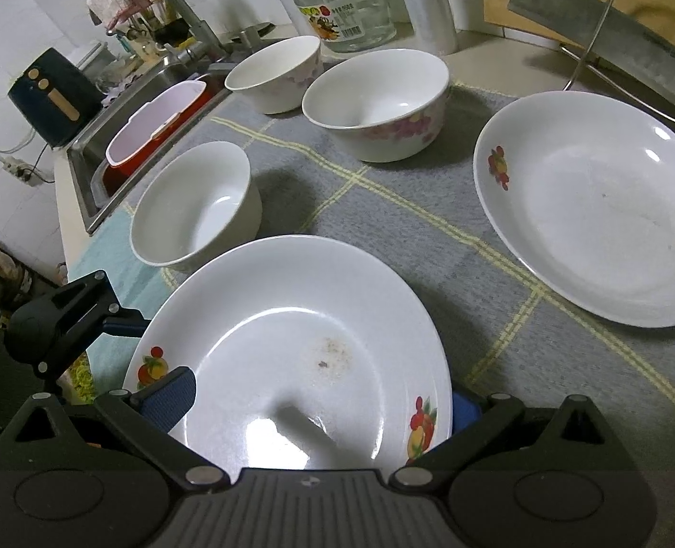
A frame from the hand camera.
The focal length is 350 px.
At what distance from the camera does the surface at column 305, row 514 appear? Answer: approx. 1.8 in
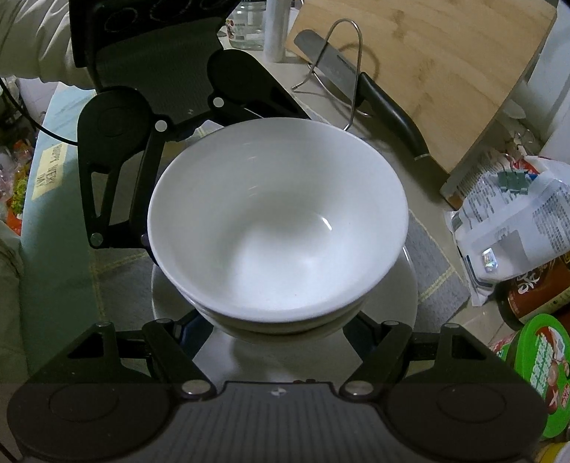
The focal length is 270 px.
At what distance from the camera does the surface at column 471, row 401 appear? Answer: approx. 1.6 in
